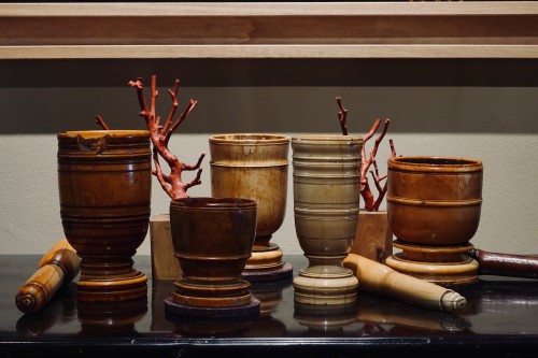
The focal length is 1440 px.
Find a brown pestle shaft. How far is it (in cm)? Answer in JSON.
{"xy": [48, 277], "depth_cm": 153.2}
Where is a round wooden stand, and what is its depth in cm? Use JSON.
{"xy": [435, 263], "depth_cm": 160.9}
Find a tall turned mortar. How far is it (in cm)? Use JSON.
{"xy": [107, 208], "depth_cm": 148.6}
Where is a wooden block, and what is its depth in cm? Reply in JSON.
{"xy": [163, 249], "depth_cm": 163.7}
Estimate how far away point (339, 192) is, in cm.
150.6
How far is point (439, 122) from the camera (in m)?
2.053
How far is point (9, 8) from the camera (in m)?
1.924
